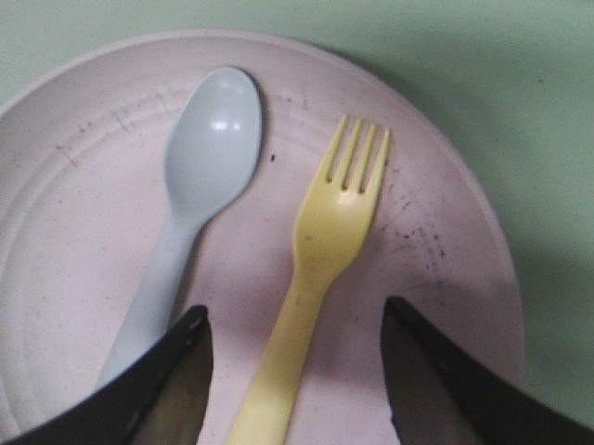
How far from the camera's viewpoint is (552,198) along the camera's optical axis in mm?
168

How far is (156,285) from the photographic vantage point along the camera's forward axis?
0.525 ft

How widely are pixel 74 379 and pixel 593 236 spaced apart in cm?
19.5

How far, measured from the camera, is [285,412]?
157 millimetres

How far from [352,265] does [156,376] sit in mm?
97

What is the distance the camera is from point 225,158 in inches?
6.41

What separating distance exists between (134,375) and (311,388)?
0.098m

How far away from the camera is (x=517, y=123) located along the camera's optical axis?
170 mm

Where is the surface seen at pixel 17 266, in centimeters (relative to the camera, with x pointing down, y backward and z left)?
(2.0, -17.0, 10.2)

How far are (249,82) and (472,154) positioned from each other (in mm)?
86

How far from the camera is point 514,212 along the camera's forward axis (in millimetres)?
169

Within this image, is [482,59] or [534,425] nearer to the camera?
[534,425]

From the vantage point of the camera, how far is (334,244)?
0.526 ft

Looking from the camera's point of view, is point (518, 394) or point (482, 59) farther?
point (482, 59)

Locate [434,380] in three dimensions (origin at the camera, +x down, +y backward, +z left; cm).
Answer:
(2.9, -7.8, -2.4)

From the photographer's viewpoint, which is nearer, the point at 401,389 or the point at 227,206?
the point at 401,389

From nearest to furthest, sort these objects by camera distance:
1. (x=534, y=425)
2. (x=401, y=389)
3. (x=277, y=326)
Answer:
(x=534, y=425), (x=401, y=389), (x=277, y=326)

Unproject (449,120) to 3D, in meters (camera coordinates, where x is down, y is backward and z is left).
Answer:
(-0.034, -0.170, -0.058)

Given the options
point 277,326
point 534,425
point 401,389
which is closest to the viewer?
point 534,425

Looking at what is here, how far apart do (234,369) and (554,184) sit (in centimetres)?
13.5

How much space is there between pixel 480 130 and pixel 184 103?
10.9 cm

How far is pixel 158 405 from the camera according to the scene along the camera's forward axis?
0.073m

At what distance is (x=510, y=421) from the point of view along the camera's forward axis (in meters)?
0.064
